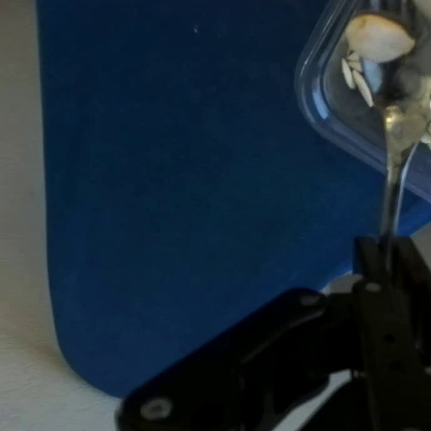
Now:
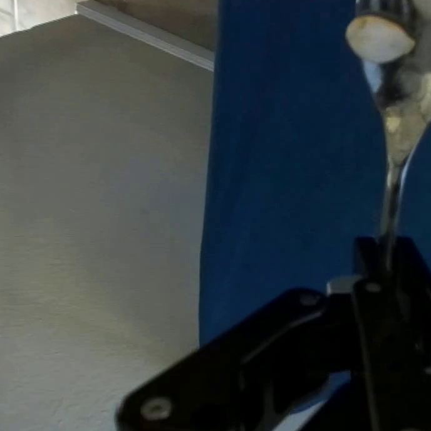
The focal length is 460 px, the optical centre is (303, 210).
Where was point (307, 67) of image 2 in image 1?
[121, 82]
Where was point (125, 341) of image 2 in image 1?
out of view
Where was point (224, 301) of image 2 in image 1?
[72, 291]
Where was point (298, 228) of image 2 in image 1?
[132, 229]
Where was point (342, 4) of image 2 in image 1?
[146, 28]
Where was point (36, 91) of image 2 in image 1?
out of view
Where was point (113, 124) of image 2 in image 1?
[12, 99]
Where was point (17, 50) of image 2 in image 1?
out of view
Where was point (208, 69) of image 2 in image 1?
hidden
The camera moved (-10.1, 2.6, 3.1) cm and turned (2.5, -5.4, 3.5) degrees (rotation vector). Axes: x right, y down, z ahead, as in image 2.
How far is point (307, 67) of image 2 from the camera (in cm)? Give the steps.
Match in image 1: (121, 82)
Lens distortion: small
With the camera's turn undone = (121, 82) rotated by (-2.5, 5.4, -3.5) degrees = (165, 117)
Parallax in x = 165 − 307 = -142 px
Pixels from centre = 165 − 303 = -138 px
Depth = (focal length × move right − pixels from centre × move ahead) ÷ parallax = (460 × (-10.1) − (-138) × 3.1) ÷ (-142) = (-4646 − (-427.8)) ÷ (-142) = -4218.2 ÷ (-142) = 29.7 cm
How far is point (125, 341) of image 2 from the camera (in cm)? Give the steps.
Match in image 1: out of view, so can't triangulate
Estimated depth ≈ 52.8 cm
